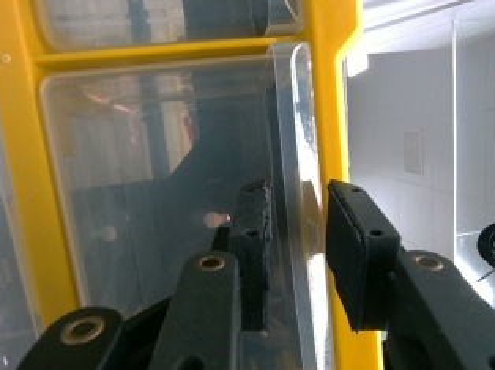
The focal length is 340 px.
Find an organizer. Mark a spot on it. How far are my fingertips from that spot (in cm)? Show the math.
Where the fingertips would meet: at (297, 215), depth ≈ 11.2 cm
Organizer: at (85, 24), depth ≈ 10.5 cm
Ahead = object depth - fingertip depth = 10.5 - 11.2 = -0.7 cm
Right of the fingertips ≈ -6.6 cm
Down from the fingertips ≈ -5.9 cm
Distance = √(ahead² + right² + down²) = √((-0.7)² + (-6.6)² + (-5.9)²) = 8.9 cm
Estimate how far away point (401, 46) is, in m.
1.925
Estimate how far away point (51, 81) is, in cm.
10.3
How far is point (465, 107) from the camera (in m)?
1.888
